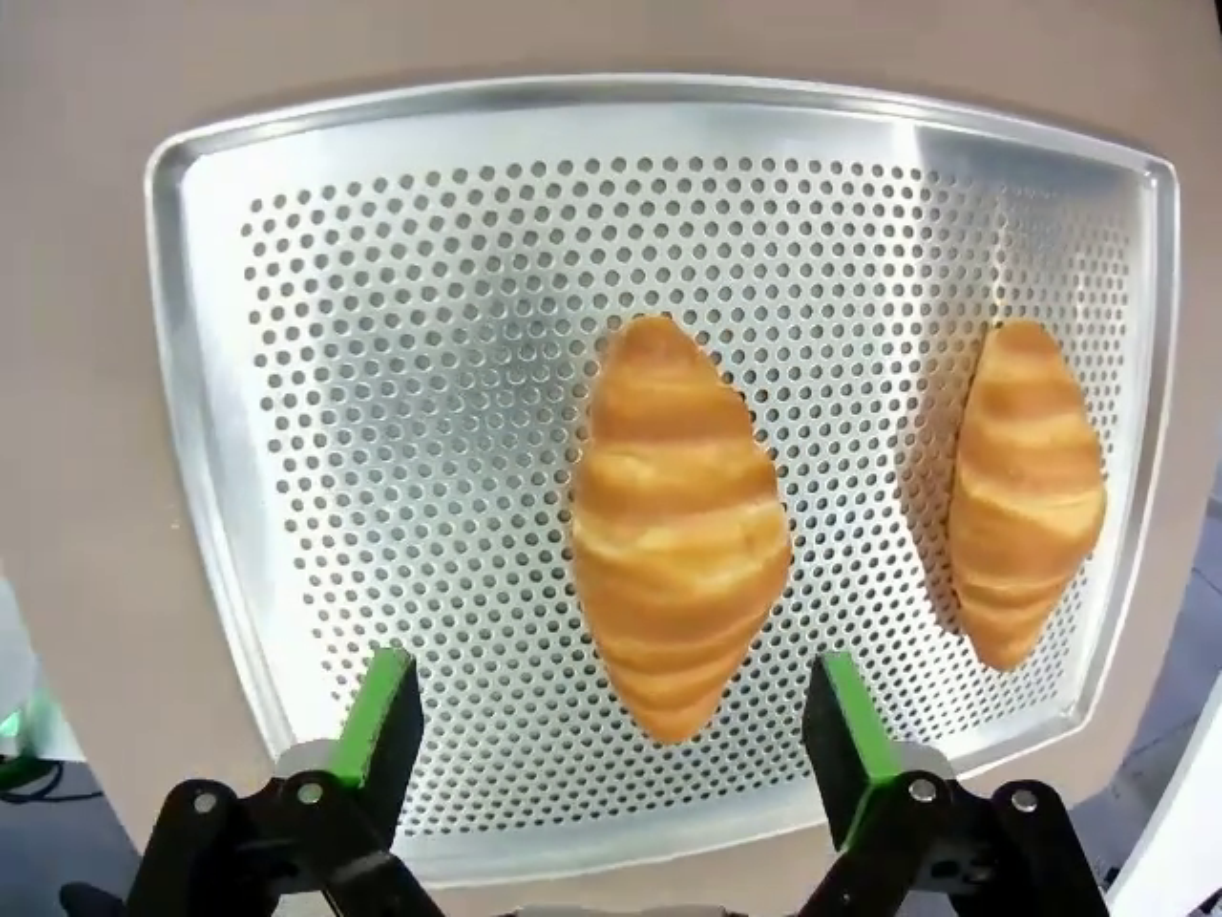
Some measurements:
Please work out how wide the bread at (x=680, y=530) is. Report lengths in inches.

2.5 in

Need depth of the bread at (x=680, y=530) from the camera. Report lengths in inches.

7.4 in

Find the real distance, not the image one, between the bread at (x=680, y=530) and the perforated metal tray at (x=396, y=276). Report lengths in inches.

4.4 in

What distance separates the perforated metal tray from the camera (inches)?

7.7 in

